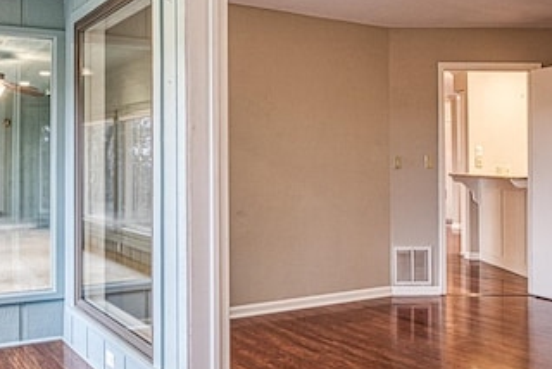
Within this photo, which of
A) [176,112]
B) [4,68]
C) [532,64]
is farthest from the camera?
[532,64]

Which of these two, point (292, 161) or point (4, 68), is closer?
point (4, 68)

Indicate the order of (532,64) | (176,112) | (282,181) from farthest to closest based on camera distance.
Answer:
(532,64) > (282,181) > (176,112)

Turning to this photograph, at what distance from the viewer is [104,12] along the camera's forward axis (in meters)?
3.51

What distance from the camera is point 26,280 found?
13.8ft

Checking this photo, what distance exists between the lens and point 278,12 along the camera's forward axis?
513 centimetres

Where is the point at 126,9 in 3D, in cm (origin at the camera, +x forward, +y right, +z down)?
(327, -83, -98)

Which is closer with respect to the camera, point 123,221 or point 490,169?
point 123,221

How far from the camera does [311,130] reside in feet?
17.7

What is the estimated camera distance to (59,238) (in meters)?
4.24

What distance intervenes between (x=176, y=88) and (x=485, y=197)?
5985mm

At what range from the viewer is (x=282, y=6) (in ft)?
16.4

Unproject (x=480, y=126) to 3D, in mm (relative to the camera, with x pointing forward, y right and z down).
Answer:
(8385, 2599, -768)

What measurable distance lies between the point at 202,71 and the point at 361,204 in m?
3.36

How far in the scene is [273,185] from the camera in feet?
16.9

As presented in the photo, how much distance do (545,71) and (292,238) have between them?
285cm

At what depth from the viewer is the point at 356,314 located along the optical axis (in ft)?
17.1

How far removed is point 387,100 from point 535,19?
1.45 m

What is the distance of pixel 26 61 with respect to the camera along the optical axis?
423 cm

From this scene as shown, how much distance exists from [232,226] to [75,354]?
158 centimetres

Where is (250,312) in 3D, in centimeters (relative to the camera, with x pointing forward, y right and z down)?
(503, -22, 104)

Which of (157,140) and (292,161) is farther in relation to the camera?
(292,161)

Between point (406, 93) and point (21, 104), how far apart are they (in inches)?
139
